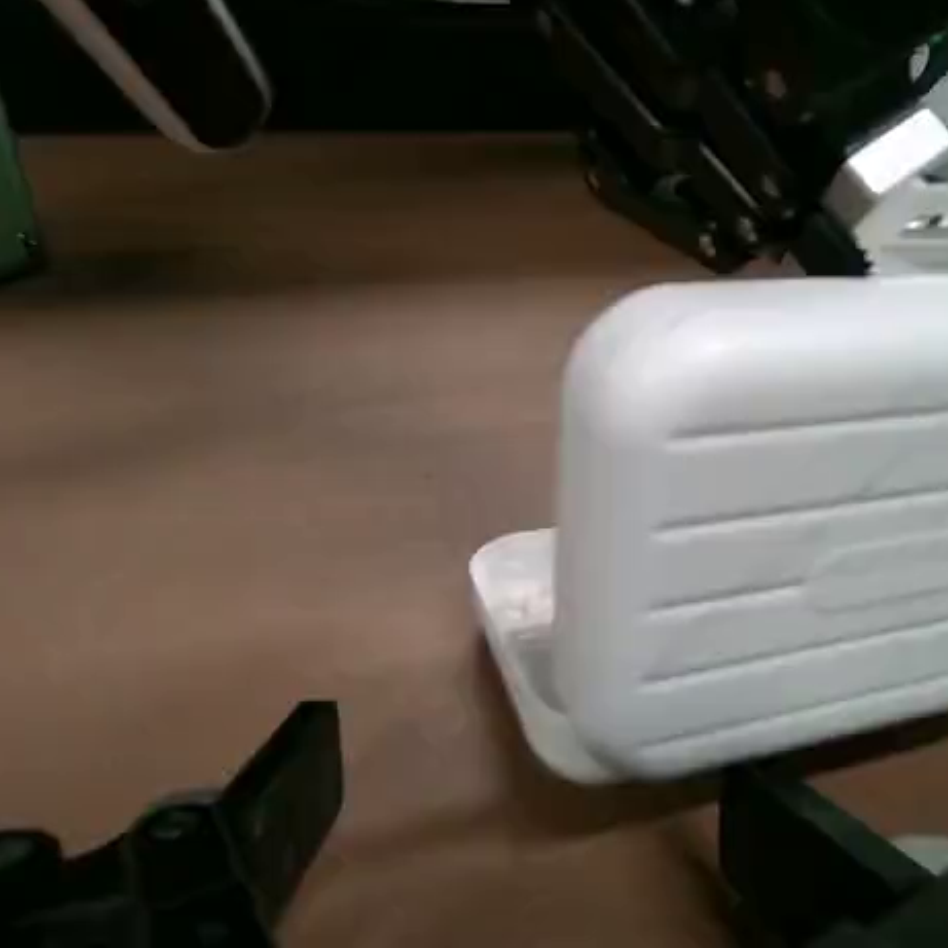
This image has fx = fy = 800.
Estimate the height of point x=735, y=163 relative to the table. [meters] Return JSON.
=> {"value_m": 0.11}
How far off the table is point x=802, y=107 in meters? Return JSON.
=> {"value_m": 0.12}
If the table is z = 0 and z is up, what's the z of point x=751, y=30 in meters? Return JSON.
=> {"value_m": 0.13}
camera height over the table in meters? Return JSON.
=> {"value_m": 0.13}
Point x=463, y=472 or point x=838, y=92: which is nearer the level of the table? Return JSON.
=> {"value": "point x=463, y=472"}
